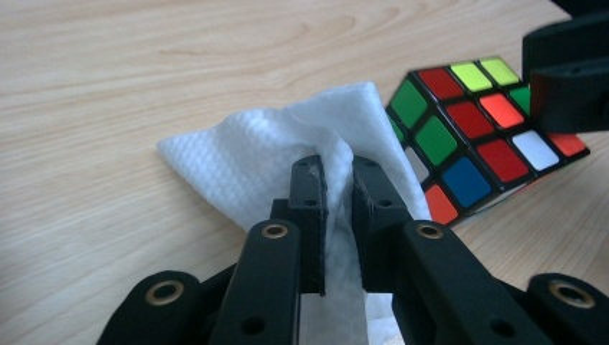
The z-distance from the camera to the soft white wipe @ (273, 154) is 4 inches.
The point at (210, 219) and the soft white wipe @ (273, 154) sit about 2 inches from each other.
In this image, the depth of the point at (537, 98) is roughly 4 inches.
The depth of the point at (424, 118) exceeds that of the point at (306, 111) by 1 inch.
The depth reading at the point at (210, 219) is 5 inches.
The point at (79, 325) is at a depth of 4 inches.
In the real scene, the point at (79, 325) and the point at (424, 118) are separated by 5 inches, point to point.
